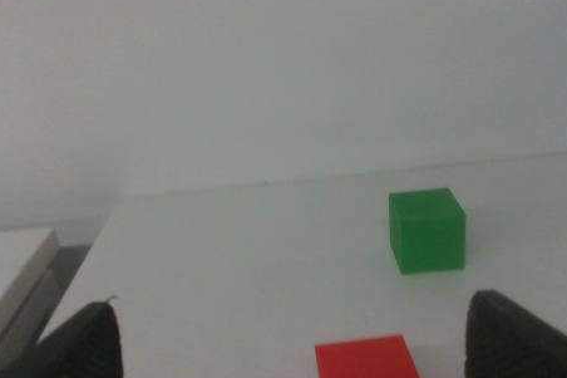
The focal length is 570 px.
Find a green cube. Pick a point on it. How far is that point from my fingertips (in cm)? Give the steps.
Where the fingertips would meet: at (293, 340), depth ≈ 11.9 cm
Green cube: at (427, 229), depth ≈ 45.0 cm
Forward = object depth − fingertip depth = 45.0 − 11.9 = 33.1 cm
Right of the fingertips ≈ 11.7 cm
Down from the fingertips ≈ -0.2 cm
Total distance = √(forward² + right² + down²) = √(33.1² + 11.7² + (-0.2)²) = 35.1 cm
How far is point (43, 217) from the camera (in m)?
0.670
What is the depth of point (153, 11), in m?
0.577
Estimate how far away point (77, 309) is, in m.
0.477
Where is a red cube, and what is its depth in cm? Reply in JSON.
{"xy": [371, 377], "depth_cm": 30.3}
